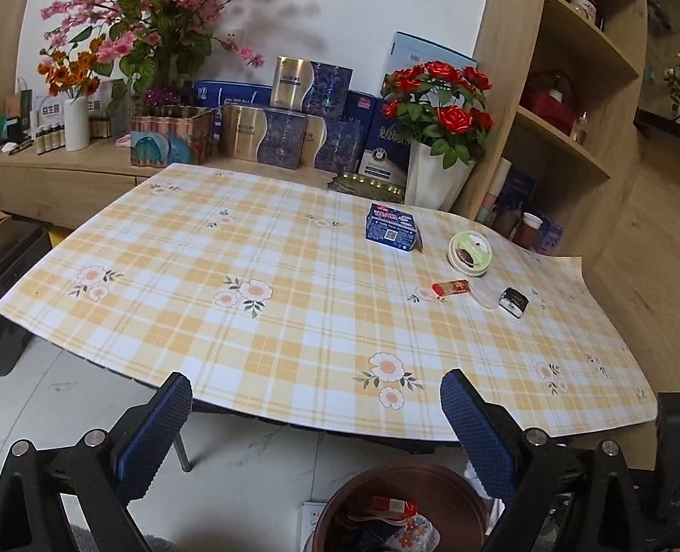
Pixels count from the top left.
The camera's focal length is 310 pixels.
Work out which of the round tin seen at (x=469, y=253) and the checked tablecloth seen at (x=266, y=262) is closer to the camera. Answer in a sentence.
Between the round tin seen at (x=469, y=253) and the checked tablecloth seen at (x=266, y=262), the one more in the foreground is the checked tablecloth.
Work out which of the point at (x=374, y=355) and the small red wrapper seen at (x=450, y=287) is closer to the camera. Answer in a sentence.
Between the point at (x=374, y=355) and the small red wrapper seen at (x=450, y=287), the one more in the foreground is the point at (x=374, y=355).
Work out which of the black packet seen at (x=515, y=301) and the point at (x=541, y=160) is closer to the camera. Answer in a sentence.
Between the black packet seen at (x=515, y=301) and the point at (x=541, y=160), the one more in the foreground is the black packet seen at (x=515, y=301).
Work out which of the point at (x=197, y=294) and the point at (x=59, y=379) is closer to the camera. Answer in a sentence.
Between the point at (x=197, y=294) and the point at (x=59, y=379), the one more in the foreground is the point at (x=197, y=294).
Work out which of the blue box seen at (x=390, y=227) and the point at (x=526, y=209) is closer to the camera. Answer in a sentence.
Between the blue box seen at (x=390, y=227) and the point at (x=526, y=209), the one more in the foreground is the blue box seen at (x=390, y=227).
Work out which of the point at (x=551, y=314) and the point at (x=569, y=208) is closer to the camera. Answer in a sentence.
Between the point at (x=551, y=314) and the point at (x=569, y=208), the one more in the foreground is the point at (x=551, y=314).
